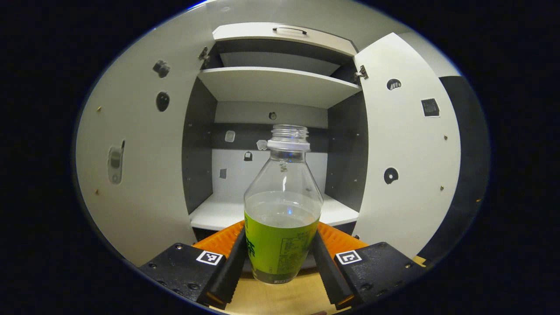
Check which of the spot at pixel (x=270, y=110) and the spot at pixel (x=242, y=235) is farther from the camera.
the spot at pixel (x=270, y=110)
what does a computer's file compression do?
makes files take up less space
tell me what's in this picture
a gripper with orange fingers holds a clear plastic bottle in front of an open white cabinet with stickers on it.
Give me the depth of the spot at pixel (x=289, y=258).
roughly 8.7 centimeters
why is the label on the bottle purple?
the label on the bottle is actually green, not purple.
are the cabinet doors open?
yes, they're open
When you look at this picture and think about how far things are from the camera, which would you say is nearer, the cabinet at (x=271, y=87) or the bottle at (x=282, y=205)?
the bottle
